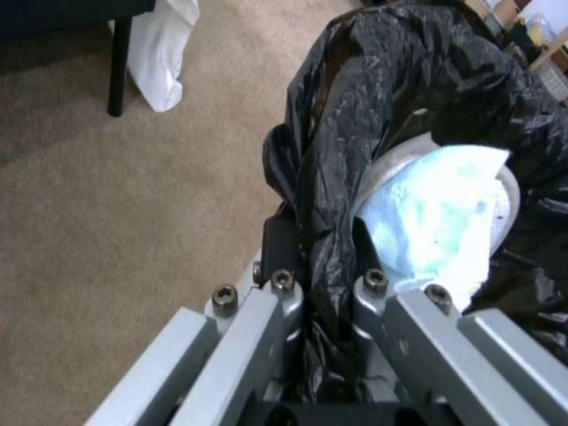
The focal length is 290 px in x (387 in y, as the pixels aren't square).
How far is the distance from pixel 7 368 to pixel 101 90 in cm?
39.8

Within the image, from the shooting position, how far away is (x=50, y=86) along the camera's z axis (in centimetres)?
52.7

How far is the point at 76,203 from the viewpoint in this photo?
47.6 cm

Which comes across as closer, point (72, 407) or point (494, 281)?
point (494, 281)

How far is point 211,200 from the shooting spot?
0.614 m

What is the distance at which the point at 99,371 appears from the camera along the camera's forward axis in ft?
1.337

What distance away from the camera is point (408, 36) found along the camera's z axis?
132mm

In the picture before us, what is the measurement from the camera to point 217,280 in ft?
1.819

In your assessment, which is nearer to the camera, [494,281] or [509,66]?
[509,66]

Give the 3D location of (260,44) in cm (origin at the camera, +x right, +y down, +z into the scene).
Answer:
(-8.5, -41.2, 93.9)

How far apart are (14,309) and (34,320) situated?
0.083 ft

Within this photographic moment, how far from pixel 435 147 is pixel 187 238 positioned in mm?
471

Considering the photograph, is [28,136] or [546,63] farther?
[546,63]

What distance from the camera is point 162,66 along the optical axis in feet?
1.930

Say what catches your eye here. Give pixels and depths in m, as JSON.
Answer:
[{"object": "black liner", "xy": [414, 77], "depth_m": 0.145}]

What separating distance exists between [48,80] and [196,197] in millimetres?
310

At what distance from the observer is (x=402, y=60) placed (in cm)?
13.2

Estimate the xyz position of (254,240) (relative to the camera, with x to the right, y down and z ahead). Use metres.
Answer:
(-0.069, 0.045, 0.634)
